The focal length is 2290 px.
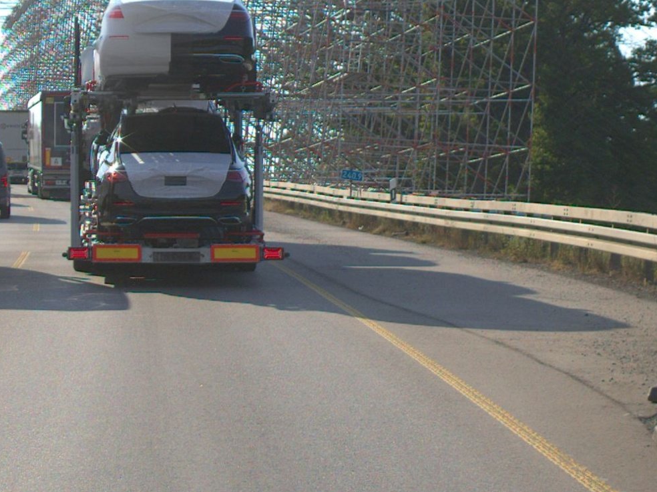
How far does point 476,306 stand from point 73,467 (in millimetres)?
12922

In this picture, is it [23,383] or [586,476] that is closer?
[586,476]

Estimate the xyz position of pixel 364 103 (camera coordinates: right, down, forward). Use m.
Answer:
(1.14, -4.45, 71.49)

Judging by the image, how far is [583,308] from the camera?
23.9 meters

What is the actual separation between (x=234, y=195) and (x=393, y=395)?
36.9 feet

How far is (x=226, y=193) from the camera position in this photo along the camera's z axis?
86.0 ft

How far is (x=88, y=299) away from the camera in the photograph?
79.6ft

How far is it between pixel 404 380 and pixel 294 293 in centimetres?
1007

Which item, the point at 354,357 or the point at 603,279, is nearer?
the point at 354,357

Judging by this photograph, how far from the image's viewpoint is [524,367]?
17.1 metres

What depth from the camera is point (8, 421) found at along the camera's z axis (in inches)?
516

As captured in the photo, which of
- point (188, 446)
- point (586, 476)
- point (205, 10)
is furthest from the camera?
point (205, 10)

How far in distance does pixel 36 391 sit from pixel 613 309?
33.6ft

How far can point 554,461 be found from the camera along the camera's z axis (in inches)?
465

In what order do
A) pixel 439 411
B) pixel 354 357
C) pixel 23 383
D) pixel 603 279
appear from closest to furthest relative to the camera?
pixel 439 411 < pixel 23 383 < pixel 354 357 < pixel 603 279

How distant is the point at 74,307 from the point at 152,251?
327cm

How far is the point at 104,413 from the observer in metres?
13.6

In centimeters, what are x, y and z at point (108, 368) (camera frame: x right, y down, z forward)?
(-159, 89, 1659)

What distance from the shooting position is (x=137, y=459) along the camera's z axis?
11644 millimetres

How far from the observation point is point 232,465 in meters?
11.5

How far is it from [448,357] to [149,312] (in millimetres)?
5129

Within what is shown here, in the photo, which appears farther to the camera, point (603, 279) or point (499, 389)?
point (603, 279)

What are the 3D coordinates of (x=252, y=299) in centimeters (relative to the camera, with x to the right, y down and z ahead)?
(-82, 57, 2455)
